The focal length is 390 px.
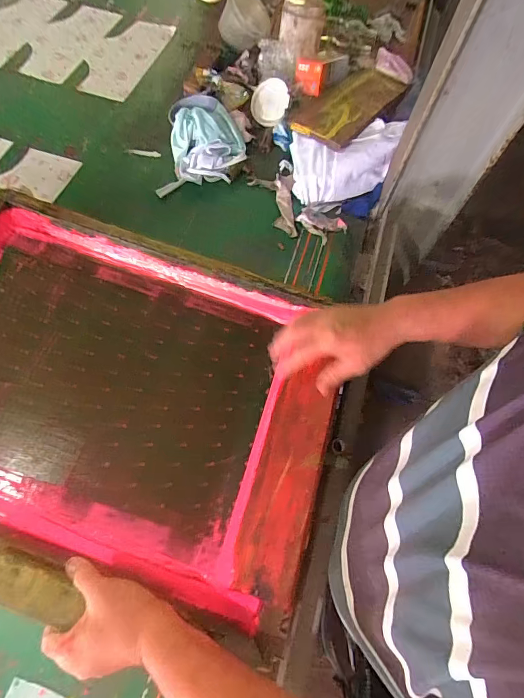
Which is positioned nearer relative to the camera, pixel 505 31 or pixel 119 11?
pixel 505 31

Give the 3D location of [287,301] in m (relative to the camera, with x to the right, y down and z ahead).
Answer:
(0.044, -0.083, 0.674)

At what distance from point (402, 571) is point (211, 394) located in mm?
376

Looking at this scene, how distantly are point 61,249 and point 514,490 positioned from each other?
75.6cm

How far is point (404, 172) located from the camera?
2.452ft

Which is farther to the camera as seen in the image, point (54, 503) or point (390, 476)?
point (54, 503)

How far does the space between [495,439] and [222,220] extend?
667 mm

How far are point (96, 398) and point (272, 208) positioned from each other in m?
0.50

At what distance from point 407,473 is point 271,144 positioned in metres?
0.79

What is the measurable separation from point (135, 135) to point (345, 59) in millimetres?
559

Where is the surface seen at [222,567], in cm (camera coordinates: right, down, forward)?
(-5.3, 29.0, 51.5)

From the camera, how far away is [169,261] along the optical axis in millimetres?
684

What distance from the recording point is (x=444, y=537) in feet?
0.93

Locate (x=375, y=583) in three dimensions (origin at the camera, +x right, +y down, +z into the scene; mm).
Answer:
(104, 215, 356)

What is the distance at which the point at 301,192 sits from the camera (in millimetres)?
797

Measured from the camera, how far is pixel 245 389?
0.63 metres

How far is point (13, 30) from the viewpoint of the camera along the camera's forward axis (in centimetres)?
102.6

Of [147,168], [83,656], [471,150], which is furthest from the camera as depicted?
[147,168]

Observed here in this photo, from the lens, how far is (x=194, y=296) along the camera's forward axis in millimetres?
692

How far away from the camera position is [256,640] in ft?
1.51

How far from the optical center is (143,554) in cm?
51.7

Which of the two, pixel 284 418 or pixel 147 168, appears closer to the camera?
pixel 284 418

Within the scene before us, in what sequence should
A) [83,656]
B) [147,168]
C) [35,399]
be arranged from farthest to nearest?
1. [147,168]
2. [35,399]
3. [83,656]
